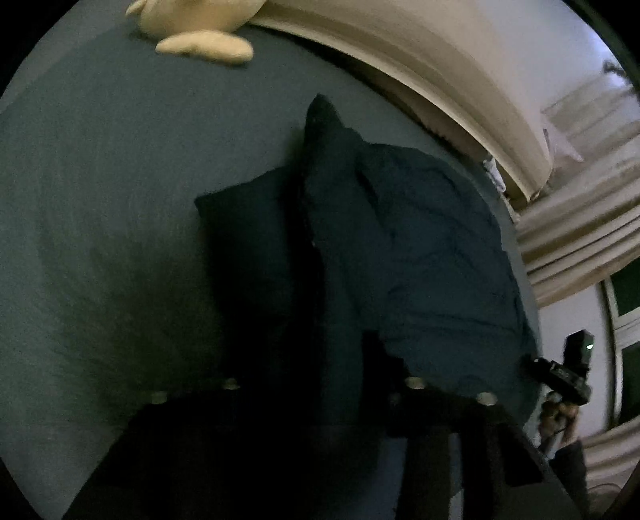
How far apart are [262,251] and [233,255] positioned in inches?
0.64

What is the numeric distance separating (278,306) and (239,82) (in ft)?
0.728

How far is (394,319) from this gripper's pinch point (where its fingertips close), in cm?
5.4

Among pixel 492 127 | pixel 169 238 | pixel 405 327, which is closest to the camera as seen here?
pixel 169 238

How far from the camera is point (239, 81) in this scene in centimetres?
17.7

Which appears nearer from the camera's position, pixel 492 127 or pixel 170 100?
pixel 170 100

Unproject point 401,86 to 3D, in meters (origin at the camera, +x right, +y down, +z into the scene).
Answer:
(0.180, -0.398, 0.386)

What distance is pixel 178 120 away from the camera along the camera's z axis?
0.424 ft

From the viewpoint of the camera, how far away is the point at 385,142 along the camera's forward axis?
285 mm

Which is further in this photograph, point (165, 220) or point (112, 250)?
point (165, 220)

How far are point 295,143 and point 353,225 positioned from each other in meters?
0.101

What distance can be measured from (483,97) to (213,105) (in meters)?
0.542

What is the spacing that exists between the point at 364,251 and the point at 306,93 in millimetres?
224

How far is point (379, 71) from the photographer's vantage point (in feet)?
1.196

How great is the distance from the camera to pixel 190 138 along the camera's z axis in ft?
0.430

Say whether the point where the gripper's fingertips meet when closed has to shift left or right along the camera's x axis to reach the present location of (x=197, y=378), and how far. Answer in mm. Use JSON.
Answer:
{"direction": "left", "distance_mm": 55}

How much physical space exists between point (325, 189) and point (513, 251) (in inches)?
29.12

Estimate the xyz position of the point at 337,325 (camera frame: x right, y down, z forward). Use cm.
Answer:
(0.8, 2.2, 9.9)

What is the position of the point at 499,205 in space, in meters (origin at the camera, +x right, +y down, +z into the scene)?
(0.656, -0.244, 0.678)

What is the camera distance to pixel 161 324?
0.309ft

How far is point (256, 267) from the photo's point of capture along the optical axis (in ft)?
0.378

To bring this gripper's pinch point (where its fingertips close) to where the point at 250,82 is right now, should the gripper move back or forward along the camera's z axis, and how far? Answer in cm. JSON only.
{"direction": "forward", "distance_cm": 5.5}

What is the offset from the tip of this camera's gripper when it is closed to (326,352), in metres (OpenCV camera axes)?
(0.004, -0.004, -0.039)

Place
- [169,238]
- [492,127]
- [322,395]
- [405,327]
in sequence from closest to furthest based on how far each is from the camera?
[322,395] → [169,238] → [405,327] → [492,127]

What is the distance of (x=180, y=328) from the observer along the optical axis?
0.324 ft

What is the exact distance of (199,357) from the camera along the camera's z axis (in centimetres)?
9.9
